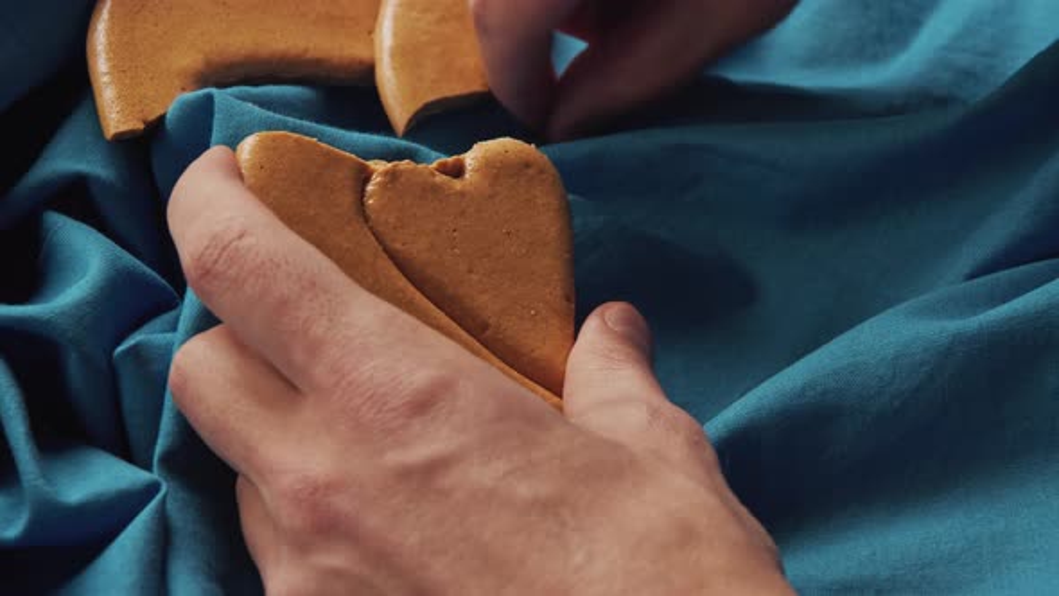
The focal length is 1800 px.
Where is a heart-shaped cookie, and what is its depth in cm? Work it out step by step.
Position in the image: (413, 234)
Opposite edges: (245, 140), (571, 309)
Size in pixels = √((571 - 245)² + (309 - 140)²) = 367 px
Real size ≈ 8.0 cm
Distance from the camera = focal length × real size / size in pixels = 1800 × 8.0 / 367 = 39.2 cm
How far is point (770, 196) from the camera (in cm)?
46.7
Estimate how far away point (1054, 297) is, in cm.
41.4
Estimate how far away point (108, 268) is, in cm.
41.2
